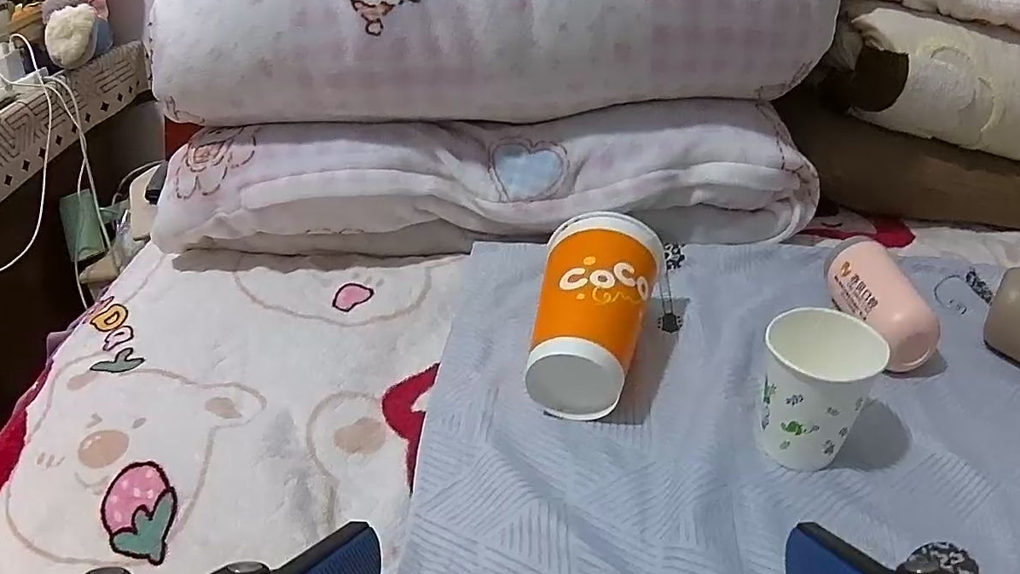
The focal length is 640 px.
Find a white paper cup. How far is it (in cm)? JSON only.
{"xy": [812, 420], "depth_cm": 34.0}
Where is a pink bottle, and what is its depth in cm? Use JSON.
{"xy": [868, 286], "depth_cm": 43.9}
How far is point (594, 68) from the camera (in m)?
0.473
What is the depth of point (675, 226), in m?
0.569
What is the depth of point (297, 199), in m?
0.490
